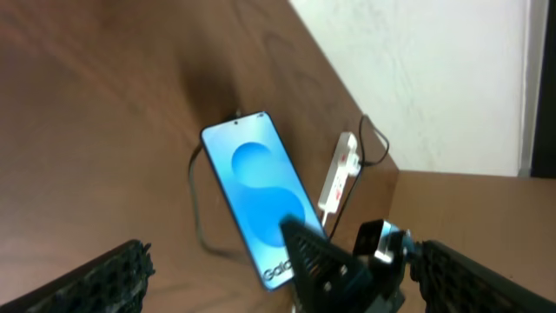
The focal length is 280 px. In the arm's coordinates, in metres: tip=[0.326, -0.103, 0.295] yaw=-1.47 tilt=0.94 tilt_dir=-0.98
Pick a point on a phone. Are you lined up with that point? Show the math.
Phone: pixel (261, 186)
Where the gripper would land, going straight down: (51, 174)
Error right in the image ≈ 0.118 m
Error up in the image ≈ -0.006 m
Image right, in the arm's axes = (cos(yaw), sin(yaw)) = (cos(-1.47), sin(-1.47)) = (0.101, -0.995)
Image up, in the arm's axes = (-sin(yaw), cos(yaw)) = (0.995, 0.101)
Move = error right * image right + error up * image up = 0.118 * (0.101, -0.995) + (-0.006) * (0.995, 0.101) = (0.006, -0.118) m
Target = tip + move = (0.326, -0.103) + (0.006, -0.118) = (0.332, -0.221) m
Distance to move = sqrt(0.006^2 + (-0.118)^2) = 0.118 m
Lined up (within 0.02 m)? 0.118 >= 0.02, so no
